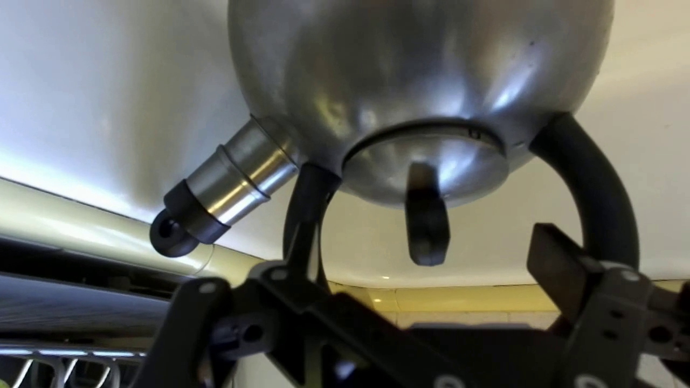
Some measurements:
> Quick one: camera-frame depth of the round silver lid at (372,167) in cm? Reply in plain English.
Approximately 16.2 cm.
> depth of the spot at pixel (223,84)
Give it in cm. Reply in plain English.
Close to 25.8 cm.
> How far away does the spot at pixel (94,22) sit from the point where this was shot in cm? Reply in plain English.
Around 20.1 cm.
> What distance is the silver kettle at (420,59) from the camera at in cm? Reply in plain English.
Roughly 13.4 cm from the viewpoint.
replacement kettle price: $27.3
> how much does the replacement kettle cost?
$27.3
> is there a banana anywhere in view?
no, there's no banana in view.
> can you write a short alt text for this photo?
a robot gripper reaching toward a silver kettle with a black handle on a white surface.
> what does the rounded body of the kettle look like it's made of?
it looks like it's made of shiny metal, probably stainless steel.
